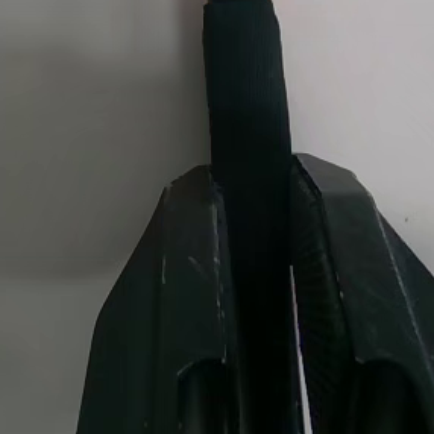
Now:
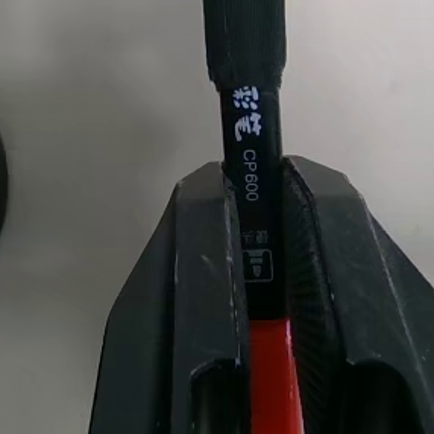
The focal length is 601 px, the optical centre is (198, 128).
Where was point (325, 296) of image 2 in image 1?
on the gripper
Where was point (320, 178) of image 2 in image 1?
on the gripper
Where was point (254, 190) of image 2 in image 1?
moved
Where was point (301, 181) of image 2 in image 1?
on the gripper
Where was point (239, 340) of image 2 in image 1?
on the gripper
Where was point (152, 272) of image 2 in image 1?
on the gripper
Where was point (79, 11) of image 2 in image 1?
out of view
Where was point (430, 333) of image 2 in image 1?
on the gripper
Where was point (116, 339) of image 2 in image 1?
on the gripper
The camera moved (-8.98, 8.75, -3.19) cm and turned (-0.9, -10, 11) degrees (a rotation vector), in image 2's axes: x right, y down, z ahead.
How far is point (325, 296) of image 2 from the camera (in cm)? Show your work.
Same point in image 1: it moves with the camera, so can't triangulate
Depth by eye: about 6.5 cm
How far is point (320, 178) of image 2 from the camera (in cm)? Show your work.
Same point in image 1: it moves with the camera, so can't triangulate
Depth by eye: about 8.7 cm
